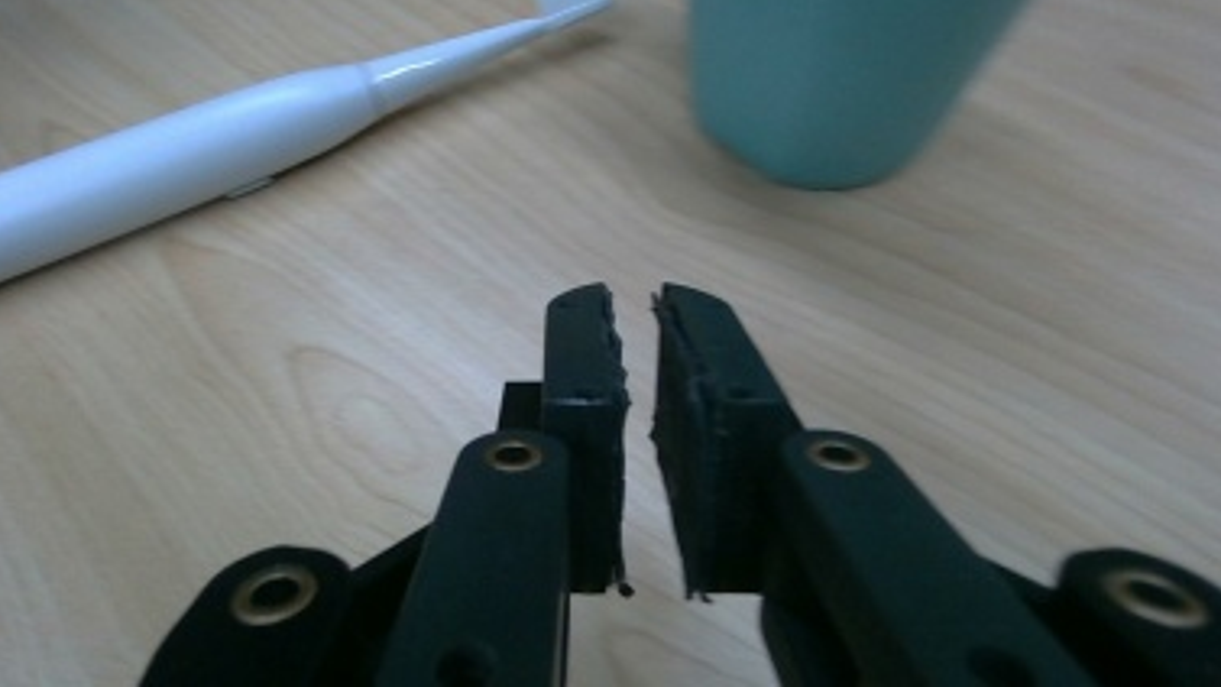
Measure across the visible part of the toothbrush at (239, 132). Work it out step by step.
Actual size ≈ 2.5 cm
Edges: (225, 94), (259, 185)
Apparent size = sqrt((259 - 225)^2 + (185 - 94)^2) = 97 px
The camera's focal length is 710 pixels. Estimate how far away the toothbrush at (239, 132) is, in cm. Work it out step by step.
Depth = focal length * actual size / apparent size = 710 * 2.5 / 97 = 18.3 cm
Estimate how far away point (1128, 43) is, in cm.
21.8
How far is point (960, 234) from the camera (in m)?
0.182
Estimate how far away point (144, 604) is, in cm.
14.1
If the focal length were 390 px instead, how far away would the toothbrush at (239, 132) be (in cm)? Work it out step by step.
Depth = focal length * actual size / apparent size = 390 * 2.5 / 97 = 10.1 cm
